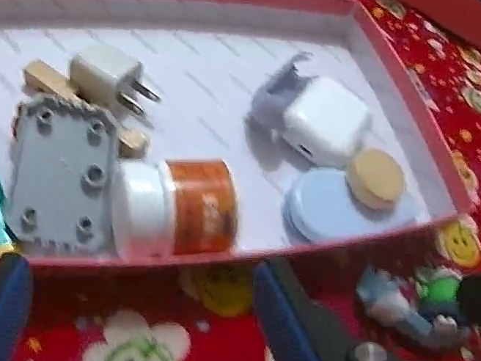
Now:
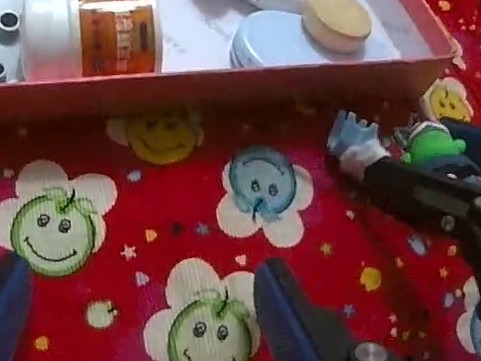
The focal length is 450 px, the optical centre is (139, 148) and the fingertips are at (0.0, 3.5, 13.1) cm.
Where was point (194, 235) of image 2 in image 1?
out of view
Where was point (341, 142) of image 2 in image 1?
[371, 295]
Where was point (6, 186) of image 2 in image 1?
[97, 332]
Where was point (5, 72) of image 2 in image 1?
[92, 226]
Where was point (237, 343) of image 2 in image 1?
out of view
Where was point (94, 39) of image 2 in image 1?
[186, 225]
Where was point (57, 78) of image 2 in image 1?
[151, 256]
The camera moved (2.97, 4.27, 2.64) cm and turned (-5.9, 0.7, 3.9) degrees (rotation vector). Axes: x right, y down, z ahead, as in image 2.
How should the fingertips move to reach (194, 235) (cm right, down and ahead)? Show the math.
Same point in image 1: out of view, so can't triangulate
Depth ≈ 14.2 cm
Right of the camera = (x - centre x) * depth / focal length = (194 - 139) * 14.2 / 450 = 1.7 cm
Down from the camera = (y - centre y) * depth / focal length = (235 - 148) * 14.2 / 450 = 2.7 cm
From the fingertips = (right, down, depth) - fingertips = (1.7, 2.7, 14.2) - (0.0, 3.5, 13.1) = (1.7, -0.8, 1.1) cm
Is that point where the fingertips would close? maybe
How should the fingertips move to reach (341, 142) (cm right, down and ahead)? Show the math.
Same point in image 1: (371, 295)
Lens distortion: too large to triangulate
Depth ≈ 15.2 cm
Right of the camera ≈ 7.3 cm
Down from the camera ≈ -0.2 cm
From the fingertips = (right, down, depth) - fingertips = (7.3, -0.2, 15.2) - (0.0, 3.5, 13.1) = (7.3, -3.7, 2.1) cm
Is that point where the fingertips would close? no
